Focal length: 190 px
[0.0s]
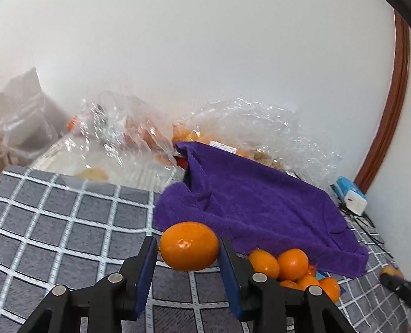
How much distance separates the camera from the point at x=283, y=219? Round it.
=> 29 cm.
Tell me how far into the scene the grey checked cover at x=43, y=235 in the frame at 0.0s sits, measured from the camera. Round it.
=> 12 cm.
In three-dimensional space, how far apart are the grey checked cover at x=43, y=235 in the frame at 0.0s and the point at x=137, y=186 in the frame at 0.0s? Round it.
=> 14 cm.
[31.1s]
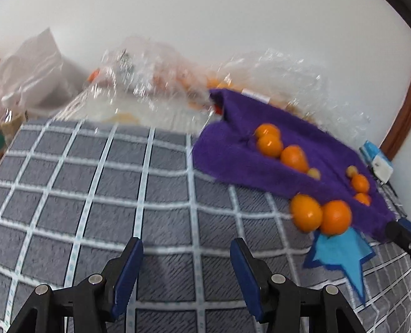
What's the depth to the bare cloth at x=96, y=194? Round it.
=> 14 cm.
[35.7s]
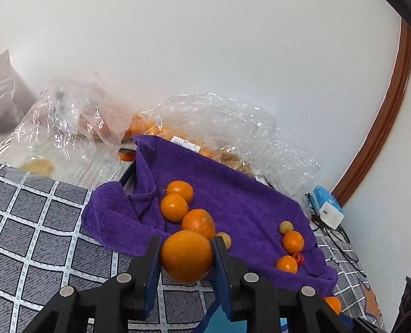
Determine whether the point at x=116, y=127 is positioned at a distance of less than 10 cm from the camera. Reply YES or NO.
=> NO.
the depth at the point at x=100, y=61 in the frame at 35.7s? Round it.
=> 34 cm.
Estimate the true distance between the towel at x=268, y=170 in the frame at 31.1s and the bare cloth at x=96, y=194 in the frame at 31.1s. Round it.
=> 15 cm.
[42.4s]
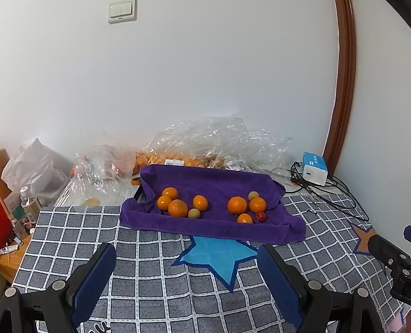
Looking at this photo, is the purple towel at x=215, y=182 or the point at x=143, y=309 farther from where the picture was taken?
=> The purple towel at x=215, y=182.
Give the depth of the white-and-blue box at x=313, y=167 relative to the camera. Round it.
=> 56 cm.
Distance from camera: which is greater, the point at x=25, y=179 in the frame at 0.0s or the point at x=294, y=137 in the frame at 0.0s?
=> The point at x=294, y=137 in the frame at 0.0s.
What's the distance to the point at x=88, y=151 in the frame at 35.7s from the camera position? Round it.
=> 23 cm.
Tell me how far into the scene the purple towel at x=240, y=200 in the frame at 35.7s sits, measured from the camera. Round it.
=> 33 cm.
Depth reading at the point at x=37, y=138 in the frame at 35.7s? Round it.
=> 18 cm.
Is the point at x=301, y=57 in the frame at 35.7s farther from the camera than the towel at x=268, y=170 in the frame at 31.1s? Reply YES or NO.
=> YES.
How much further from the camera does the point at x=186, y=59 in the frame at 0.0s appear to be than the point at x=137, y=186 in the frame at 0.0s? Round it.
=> 16 cm.
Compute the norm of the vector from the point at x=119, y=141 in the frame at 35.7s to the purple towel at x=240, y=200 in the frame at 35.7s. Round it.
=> 22 cm.
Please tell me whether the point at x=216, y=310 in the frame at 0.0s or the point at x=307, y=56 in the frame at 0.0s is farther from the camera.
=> The point at x=307, y=56 in the frame at 0.0s.
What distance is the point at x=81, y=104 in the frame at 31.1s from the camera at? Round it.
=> 24 cm.
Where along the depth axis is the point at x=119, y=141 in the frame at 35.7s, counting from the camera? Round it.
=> 25 cm.
